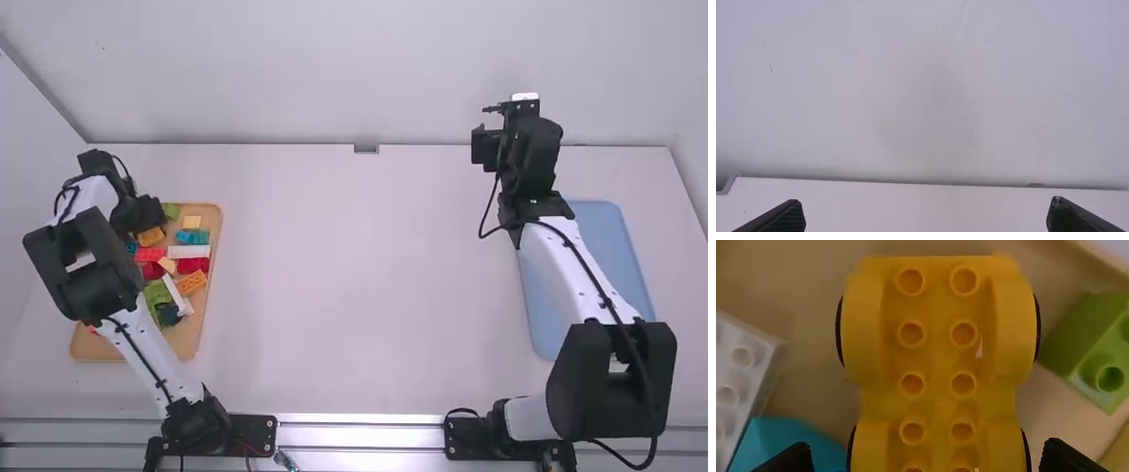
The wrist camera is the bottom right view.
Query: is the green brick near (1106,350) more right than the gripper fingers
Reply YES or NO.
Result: YES.
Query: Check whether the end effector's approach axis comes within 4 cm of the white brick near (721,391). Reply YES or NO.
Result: NO.
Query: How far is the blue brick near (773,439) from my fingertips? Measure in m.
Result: Approximately 0.06 m.
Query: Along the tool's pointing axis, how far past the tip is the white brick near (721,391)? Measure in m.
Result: Approximately 0.02 m.
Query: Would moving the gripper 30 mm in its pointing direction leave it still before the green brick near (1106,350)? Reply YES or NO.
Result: NO.
